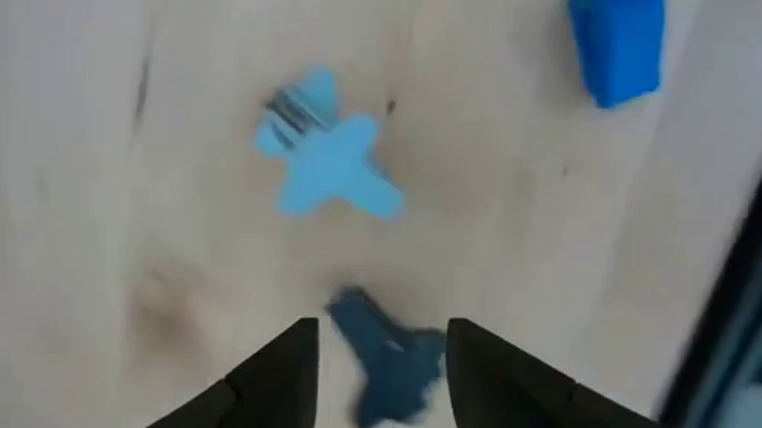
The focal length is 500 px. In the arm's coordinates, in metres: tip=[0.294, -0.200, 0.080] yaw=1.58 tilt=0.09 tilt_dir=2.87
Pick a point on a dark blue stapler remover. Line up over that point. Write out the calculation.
Dark blue stapler remover: pixel (389, 381)
Where the gripper would land: (355, 241)
Gap right in the picture ≈ 0.011 m
Gap up in the picture ≈ -0.045 m
Picture right, in the arm's axes = (cos(yaw), sin(yaw)) = (cos(1.58), sin(1.58)) = (-0.009, 1.000)
Picture up, in the arm's axes = (-sin(yaw), cos(yaw)) = (-1.000, -0.009)
Move = gap right · picture right + gap up · picture up = 0.011 · (-0.009, 1.000) + (-0.045) · (-1.000, -0.009) = (0.045, 0.011) m
Goal = tip + move = (0.294, -0.200) + (0.045, 0.011) = (0.339, -0.189) m
Distance to move = √(0.045² + 0.011²) = 0.046 m
Already lined up (within 0.02 m)? 0.046 ≥ 0.02, so no
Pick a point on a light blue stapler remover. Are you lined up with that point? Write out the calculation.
Light blue stapler remover: pixel (326, 164)
Where the gripper would land: (355, 241)
Gap right in the picture ≈ -0.012 m
Gap up in the picture ≈ 0.033 m
Picture right, in the arm's axes = (cos(yaw), sin(yaw)) = (cos(1.58), sin(1.58)) = (-0.009, 1.000)
Picture up, in the arm's axes = (-sin(yaw), cos(yaw)) = (-1.000, -0.009)
Move = gap right · picture right + gap up · picture up = -0.012 · (-0.009, 1.000) + 0.033 · (-1.000, -0.009) = (-0.033, -0.012) m
Goal = tip + move = (0.294, -0.200) + (-0.033, -0.012) = (0.261, -0.212) m
Distance to move = √((-0.033)² + (-0.012)²) = 0.035 m
Lined up (within 0.02 m)? 0.035 ≥ 0.02, so no
